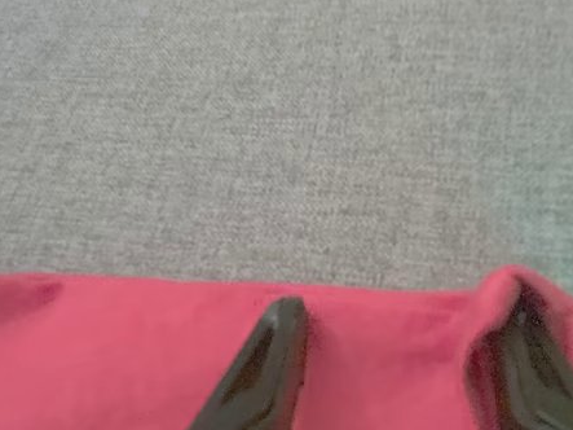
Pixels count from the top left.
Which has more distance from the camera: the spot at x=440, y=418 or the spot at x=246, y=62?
spot at x=246, y=62
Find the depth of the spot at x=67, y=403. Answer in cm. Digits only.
12
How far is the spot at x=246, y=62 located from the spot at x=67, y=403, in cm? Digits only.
8
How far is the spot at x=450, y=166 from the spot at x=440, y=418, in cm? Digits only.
5
